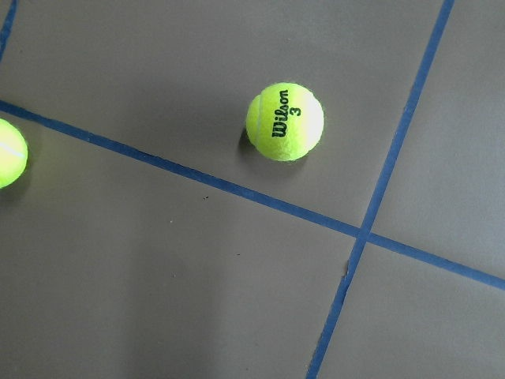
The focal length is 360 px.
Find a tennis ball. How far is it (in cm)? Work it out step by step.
Location: (285, 120)
Endpoints: (256, 147), (313, 96)
Apparent size = √((313 - 256)² + (147 - 96)²) = 76 px
Physical size ≈ 6.4 cm
Depth = focal length · physical size / apparent size = 360 · 6.4 / 76 = 30.3 cm
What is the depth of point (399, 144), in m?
0.359
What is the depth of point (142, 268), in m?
0.363
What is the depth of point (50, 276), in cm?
36.3
